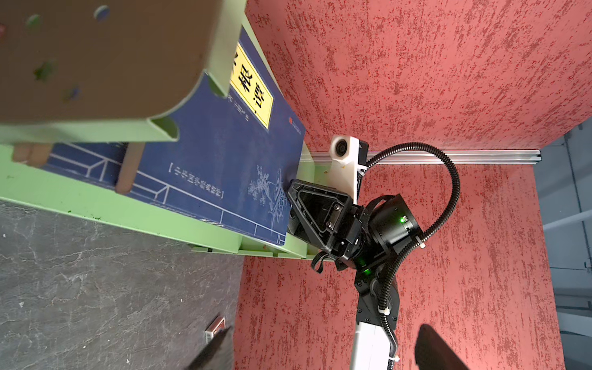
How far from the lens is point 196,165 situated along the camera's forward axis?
6.50 inches

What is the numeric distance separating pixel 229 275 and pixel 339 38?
65.0cm

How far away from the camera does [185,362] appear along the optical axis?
63.5 centimetres

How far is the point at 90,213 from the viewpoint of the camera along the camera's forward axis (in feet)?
0.972

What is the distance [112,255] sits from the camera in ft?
1.529

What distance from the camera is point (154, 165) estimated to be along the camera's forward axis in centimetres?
13.8

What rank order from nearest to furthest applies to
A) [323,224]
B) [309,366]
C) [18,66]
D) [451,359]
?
[451,359] < [18,66] < [323,224] < [309,366]

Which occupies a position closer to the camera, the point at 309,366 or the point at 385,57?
the point at 385,57

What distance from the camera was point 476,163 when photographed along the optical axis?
0.844 m

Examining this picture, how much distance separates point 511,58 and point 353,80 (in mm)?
302

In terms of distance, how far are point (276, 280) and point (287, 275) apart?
0.043m

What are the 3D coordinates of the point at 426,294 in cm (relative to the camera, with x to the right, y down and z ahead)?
(40.3, 31.4, 78.6)

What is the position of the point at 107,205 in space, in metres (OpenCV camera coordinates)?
(-0.199, 0.021, 0.314)

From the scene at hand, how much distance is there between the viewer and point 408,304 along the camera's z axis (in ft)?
2.599

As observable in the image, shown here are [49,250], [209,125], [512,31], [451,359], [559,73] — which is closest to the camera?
[451,359]

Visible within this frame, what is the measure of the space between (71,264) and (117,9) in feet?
1.405

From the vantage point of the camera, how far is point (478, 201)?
81.9 cm

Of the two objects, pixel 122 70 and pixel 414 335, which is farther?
pixel 414 335

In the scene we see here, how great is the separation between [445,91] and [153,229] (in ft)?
2.007

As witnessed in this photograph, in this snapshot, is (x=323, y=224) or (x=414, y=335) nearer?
(x=323, y=224)

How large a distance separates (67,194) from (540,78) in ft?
2.518

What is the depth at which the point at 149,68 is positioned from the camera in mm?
84

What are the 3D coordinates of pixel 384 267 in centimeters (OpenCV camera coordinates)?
(12.9, 11.1, 37.7)
